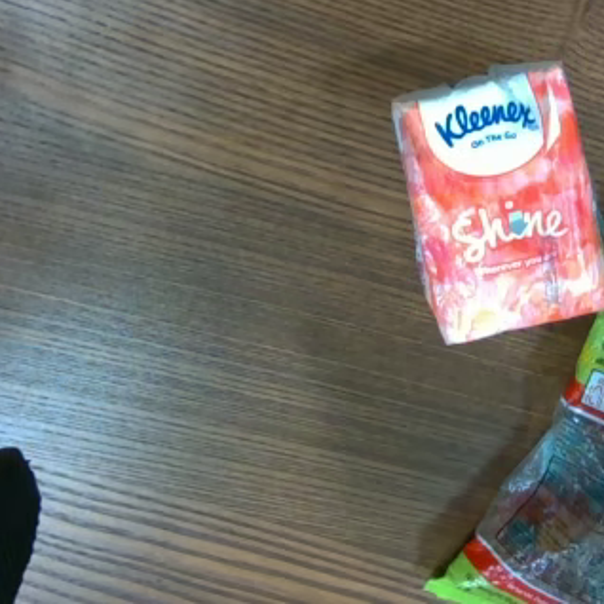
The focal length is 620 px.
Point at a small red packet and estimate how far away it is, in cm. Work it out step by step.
Pixel: (511, 261)
Endpoints: (472, 78), (528, 326)
Size in pixels = √((528 − 472)² + (326 − 78)²) = 254 px
Real size ≈ 7.5 cm
Depth = focal length × real size / size in pixels = 620 × 7.5 / 254 = 18.3 cm
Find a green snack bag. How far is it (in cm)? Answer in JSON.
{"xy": [559, 547], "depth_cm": 21.5}
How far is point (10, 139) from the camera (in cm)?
20.1
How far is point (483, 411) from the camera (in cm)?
22.7
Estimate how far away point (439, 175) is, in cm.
17.6
